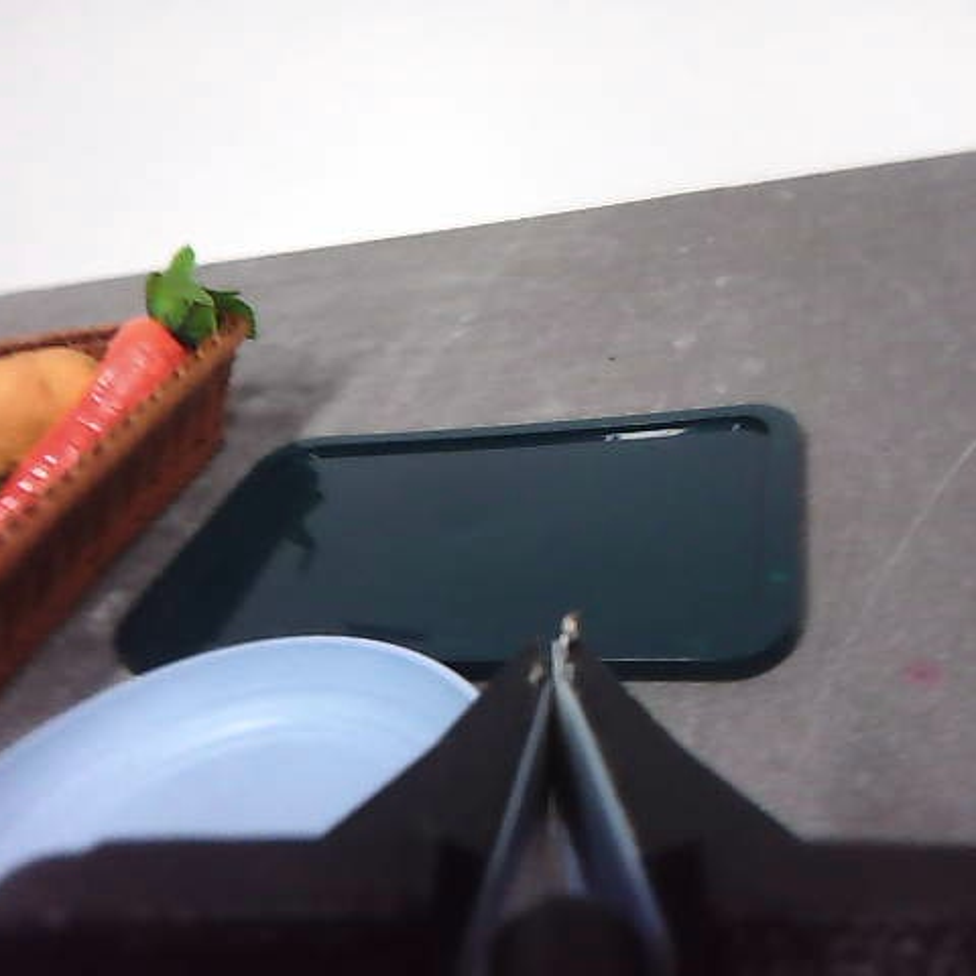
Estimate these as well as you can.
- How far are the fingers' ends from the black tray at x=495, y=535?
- 24.9 cm
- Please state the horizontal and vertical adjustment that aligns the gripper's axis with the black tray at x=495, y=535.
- Left by 2.4 cm, down by 8.1 cm
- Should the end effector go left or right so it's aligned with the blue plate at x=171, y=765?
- Left
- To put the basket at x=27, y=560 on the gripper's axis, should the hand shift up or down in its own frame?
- Down
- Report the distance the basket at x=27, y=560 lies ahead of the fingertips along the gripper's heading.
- 21.3 cm
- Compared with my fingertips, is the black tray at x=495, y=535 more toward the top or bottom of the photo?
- Top
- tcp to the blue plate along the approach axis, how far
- 14.3 cm
